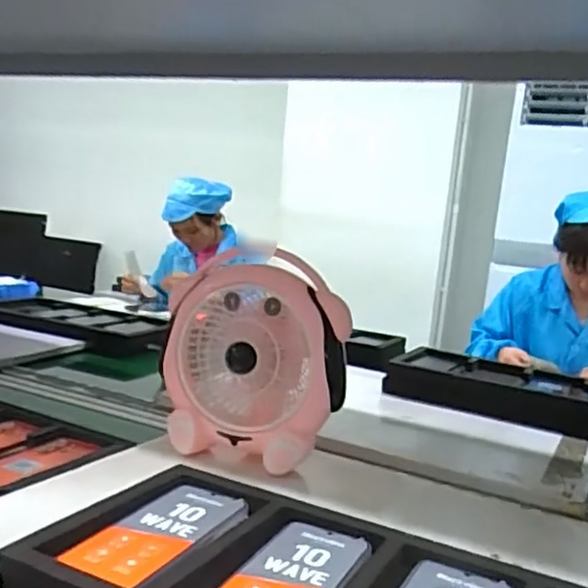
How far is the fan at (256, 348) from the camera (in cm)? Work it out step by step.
Opposite edges: (276, 247), (277, 477)
Physical span ≈ 30.2 cm
Span in pixels = √((277 - 276)² + (477 - 247)²) = 230 px
Focal length ≈ 660 px
Distance from the camera = focal length × physical span / span in pixels = 660 × 30.2 / 230 = 86.7 cm
